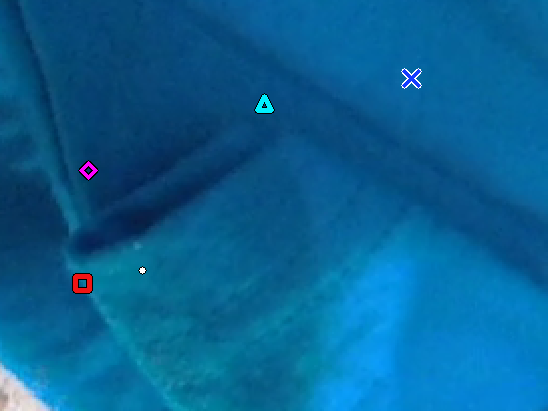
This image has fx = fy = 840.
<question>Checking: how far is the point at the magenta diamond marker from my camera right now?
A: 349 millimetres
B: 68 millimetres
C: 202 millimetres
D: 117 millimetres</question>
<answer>D</answer>
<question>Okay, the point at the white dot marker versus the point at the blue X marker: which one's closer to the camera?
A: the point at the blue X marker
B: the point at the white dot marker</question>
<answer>B</answer>
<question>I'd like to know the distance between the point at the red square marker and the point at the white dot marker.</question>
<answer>9 millimetres.</answer>
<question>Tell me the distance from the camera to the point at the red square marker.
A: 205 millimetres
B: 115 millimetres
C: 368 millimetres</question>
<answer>B</answer>
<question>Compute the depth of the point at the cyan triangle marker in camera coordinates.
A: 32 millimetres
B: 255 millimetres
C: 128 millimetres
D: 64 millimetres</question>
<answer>C</answer>
